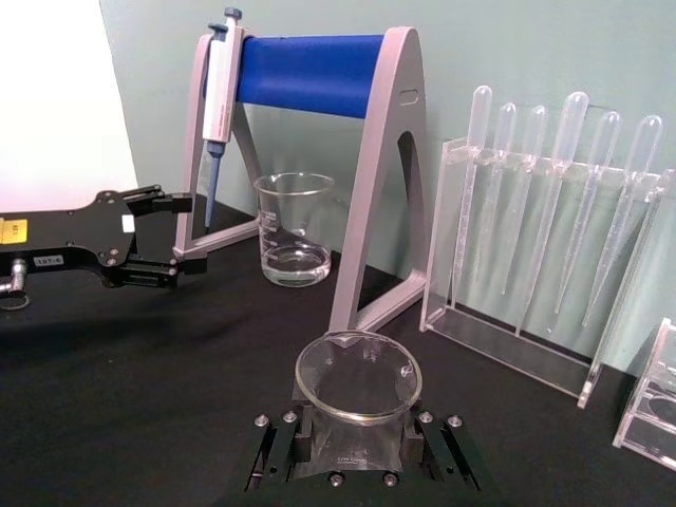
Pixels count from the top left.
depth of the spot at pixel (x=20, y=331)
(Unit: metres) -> 0.406
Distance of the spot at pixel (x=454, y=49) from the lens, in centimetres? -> 38.3
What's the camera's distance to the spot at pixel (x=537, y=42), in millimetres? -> 335
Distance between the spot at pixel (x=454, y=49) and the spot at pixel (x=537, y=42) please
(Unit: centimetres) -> 7.4
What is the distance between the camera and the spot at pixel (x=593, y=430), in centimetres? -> 30.8
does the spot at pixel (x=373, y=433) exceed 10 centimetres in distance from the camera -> yes
